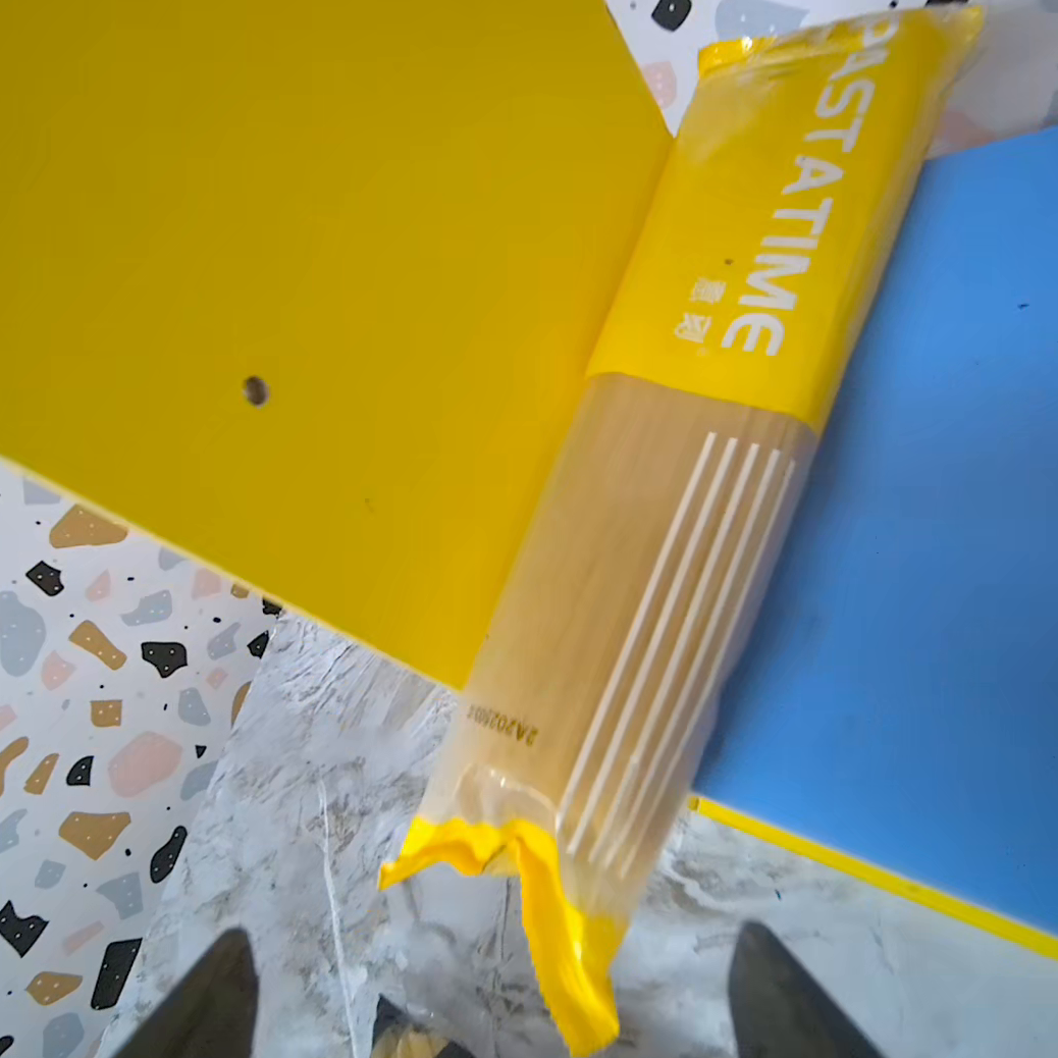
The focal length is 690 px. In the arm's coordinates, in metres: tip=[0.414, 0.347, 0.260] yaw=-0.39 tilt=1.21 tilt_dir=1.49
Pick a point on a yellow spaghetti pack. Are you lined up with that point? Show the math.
Yellow spaghetti pack: at (694, 516)
Spot straight below the gripper: (908, 1042)
Offset right in the picture: about 0.023 m, after correcting for the viewing angle (in raw pixels, the point is left of the landing spot)
Offset up in the picture: about 0.100 m
Picture right, in the arm's axes = (cos(yaw), sin(yaw)) = (cos(-0.39), sin(-0.39)) = (0.925, -0.380)
Picture up, in the arm's axes = (-sin(yaw), cos(yaw)) = (0.380, 0.925)
Move = offset right * picture right + offset up * picture up = 0.023 * (0.925, -0.380) + 0.100 * (0.380, 0.925) = (0.059, 0.084) m
Goal = tip + move = (0.414, 0.347) + (0.059, 0.084) = (0.473, 0.431) m
Length of the move = sqrt(0.059^2 + 0.084^2) = 0.103 m
Lined up (within 0.02 m)? 0.103 >= 0.02, so no
